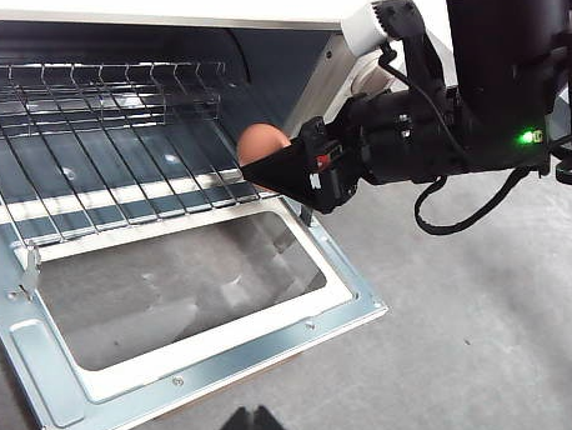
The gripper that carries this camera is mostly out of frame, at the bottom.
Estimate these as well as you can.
Is the rack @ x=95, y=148 sitting left or right of the fingertips?
From the hand's current position, the rack is to the left.

At what distance from the camera does the rack appear in centimeters?
From the viewpoint of this photo, the rack is 48.9 centimeters away.

In the wrist view, how should the gripper be shifted to sit in line with the cream toaster oven in centimeters?
In the plane at right angles to the fingers, the tool must move to align with the cream toaster oven by 16.5 centimeters to the left and 3.0 centimeters up.

Distance of the cream toaster oven from the lens in centimeters?
From the lens, the cream toaster oven is about 49.0 centimeters away.

